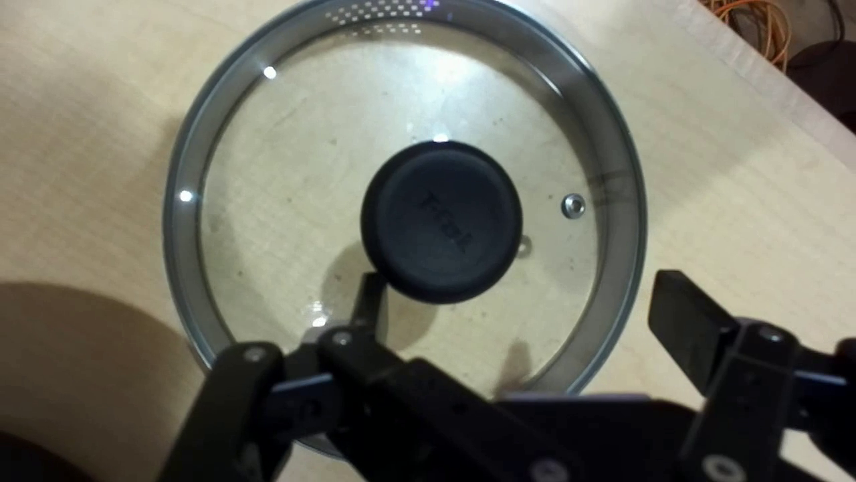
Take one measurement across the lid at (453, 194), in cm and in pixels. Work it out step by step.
Actual size: about 22.3 cm
Edge pixels: (172, 163), (644, 215)
Apparent size = sqrt((644 - 172)^2 + (215 - 163)^2) = 475 px
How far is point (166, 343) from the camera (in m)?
0.229
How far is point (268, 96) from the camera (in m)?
0.236
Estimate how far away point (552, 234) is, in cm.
25.7
